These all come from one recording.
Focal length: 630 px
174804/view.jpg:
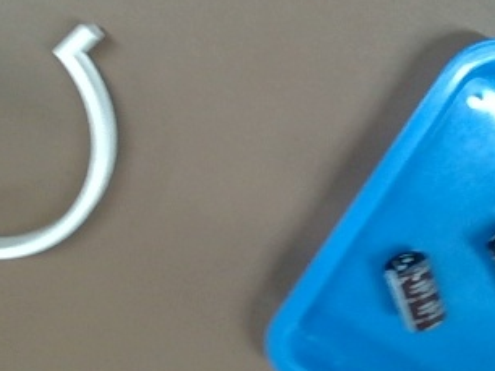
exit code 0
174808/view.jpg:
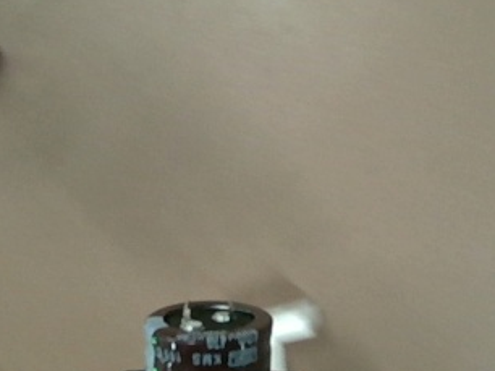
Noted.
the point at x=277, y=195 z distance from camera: 25.7 cm
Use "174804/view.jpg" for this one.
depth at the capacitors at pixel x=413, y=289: 40.7 cm
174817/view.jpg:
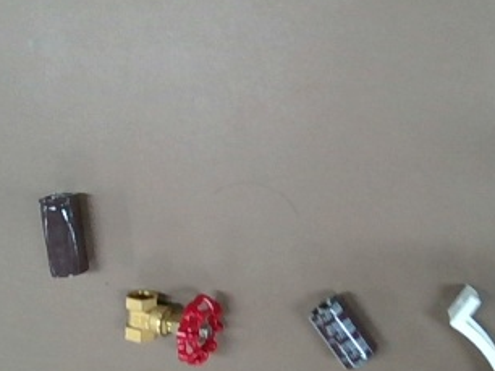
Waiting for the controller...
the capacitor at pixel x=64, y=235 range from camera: 47.2 cm
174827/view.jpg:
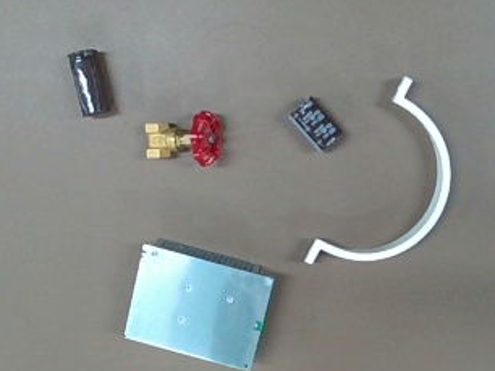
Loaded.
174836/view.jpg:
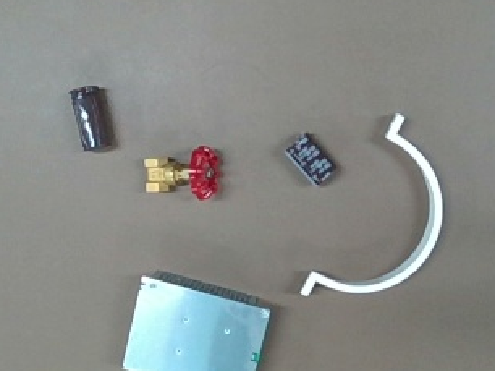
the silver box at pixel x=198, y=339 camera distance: 61.4 cm
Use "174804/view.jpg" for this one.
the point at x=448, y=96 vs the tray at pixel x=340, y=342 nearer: the point at x=448, y=96
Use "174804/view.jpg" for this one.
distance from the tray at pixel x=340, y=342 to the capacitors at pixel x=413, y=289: 7.5 cm
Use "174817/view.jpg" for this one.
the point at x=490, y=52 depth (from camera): 42.1 cm
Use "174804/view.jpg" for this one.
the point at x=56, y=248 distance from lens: 43.6 cm
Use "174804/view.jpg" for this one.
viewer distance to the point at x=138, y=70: 40.4 cm
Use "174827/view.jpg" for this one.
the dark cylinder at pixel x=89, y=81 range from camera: 60.1 cm
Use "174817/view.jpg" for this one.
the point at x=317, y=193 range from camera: 45.6 cm
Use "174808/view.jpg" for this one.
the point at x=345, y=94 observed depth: 25.0 cm
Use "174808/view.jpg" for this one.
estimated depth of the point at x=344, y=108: 25.1 cm
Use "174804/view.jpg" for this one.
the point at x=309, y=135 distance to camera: 41.3 cm
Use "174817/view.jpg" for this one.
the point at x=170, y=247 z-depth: 48.4 cm
